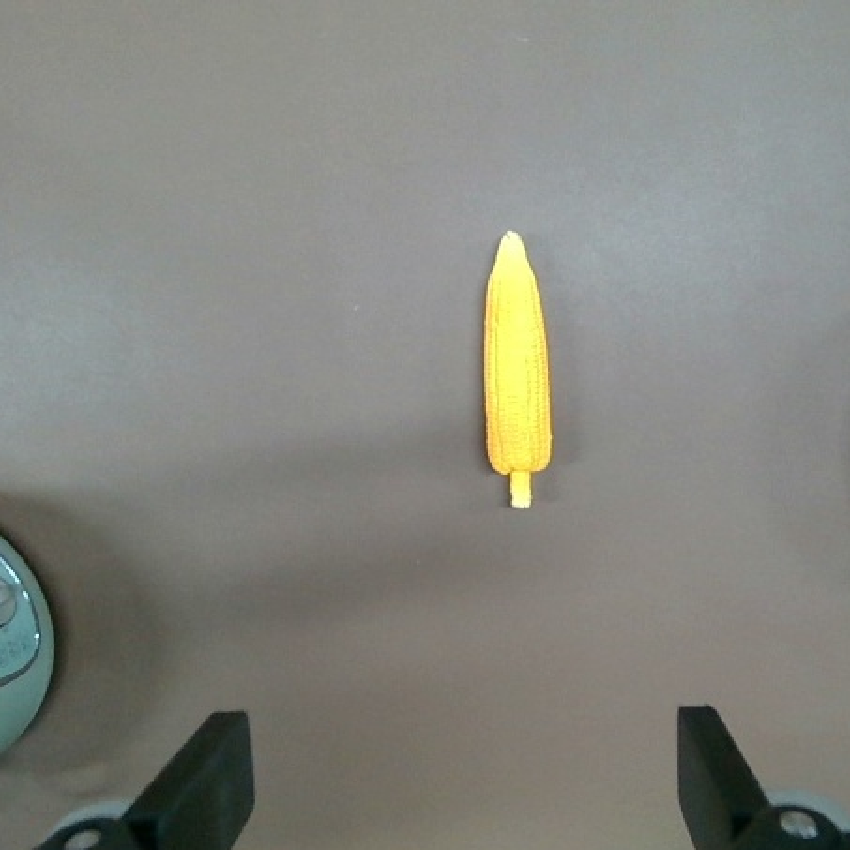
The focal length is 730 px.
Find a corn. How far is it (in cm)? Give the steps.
Location: (516, 398)
Endpoints: (511, 231), (521, 507)
Size in pixels = sqrt((521 - 511)^2 + (507 - 231)^2) = 276 px
Real size ≈ 20.9 cm
Depth = focal length * real size / size in pixels = 730 * 20.9 / 276 = 55.3 cm
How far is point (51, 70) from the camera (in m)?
0.533
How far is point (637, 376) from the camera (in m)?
0.567
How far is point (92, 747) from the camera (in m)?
0.637
